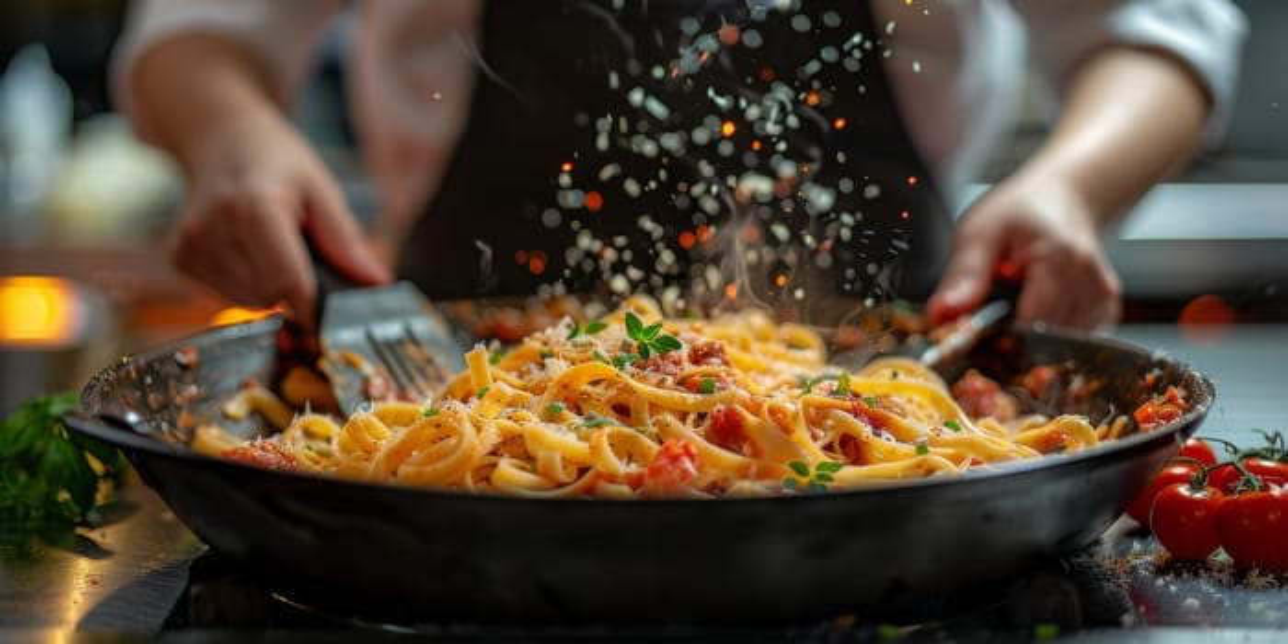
farther from viewpoint the black frying pan vs the pasta dish: the pasta dish
the pasta dish length estimate: 32 centimeters
straight-line distance the black frying pan seen at <628, 532> to the pasta dish seen at <663, 416>: 11 centimeters
